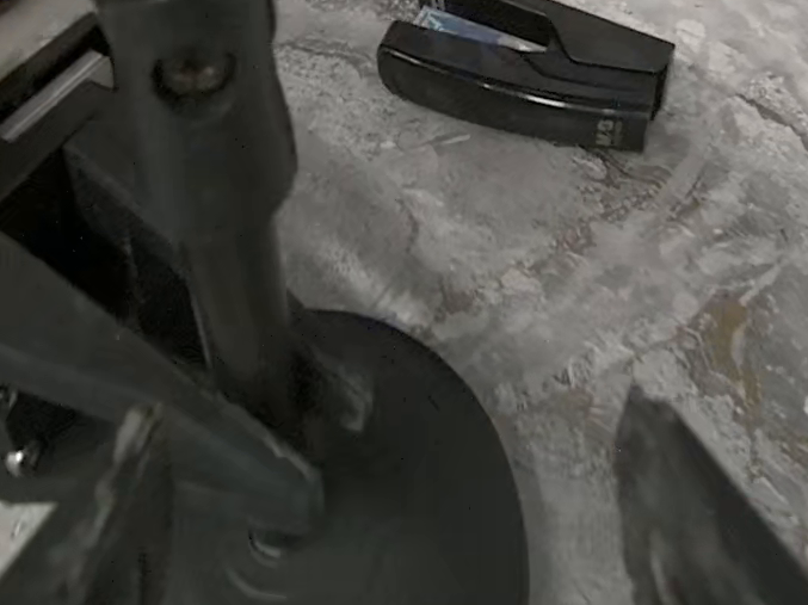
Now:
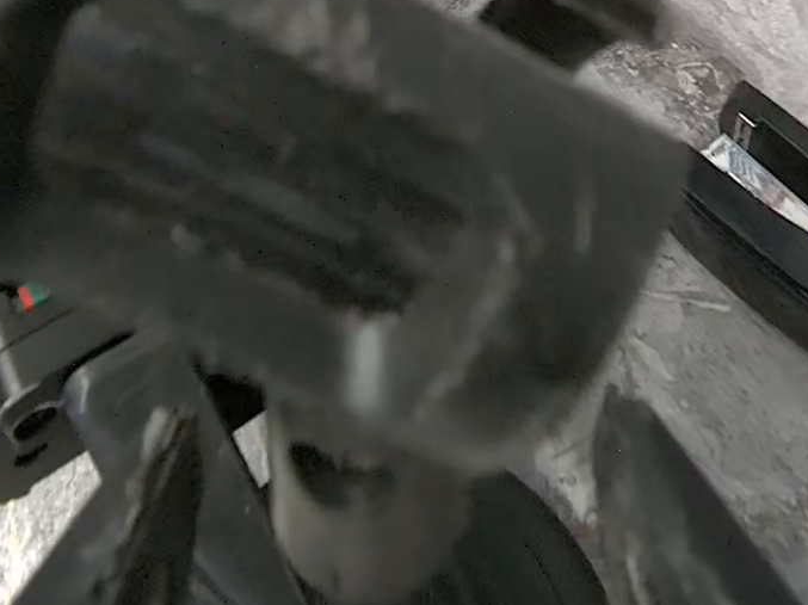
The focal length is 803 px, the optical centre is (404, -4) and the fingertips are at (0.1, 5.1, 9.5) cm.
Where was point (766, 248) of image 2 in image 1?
[479, 68]
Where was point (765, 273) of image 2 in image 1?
[485, 89]
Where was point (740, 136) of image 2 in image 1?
[436, 3]
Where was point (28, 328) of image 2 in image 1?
out of view
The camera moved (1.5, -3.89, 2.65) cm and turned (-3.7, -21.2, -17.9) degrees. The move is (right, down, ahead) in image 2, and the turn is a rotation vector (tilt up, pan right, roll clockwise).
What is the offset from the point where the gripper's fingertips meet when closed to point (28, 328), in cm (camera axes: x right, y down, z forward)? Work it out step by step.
In image 1: out of view, so can't triangulate
Depth ≈ 14.2 cm
Right of the camera ≈ -6.7 cm
Down from the camera ≈ 5.5 cm
From the fingertips = (right, down, depth) − fingertips = (-6.7, 5.5, 14.2) − (0.1, 5.1, 9.5) = (-6.8, 0.4, 4.7) cm
Would the fingertips close on that exact spot? no
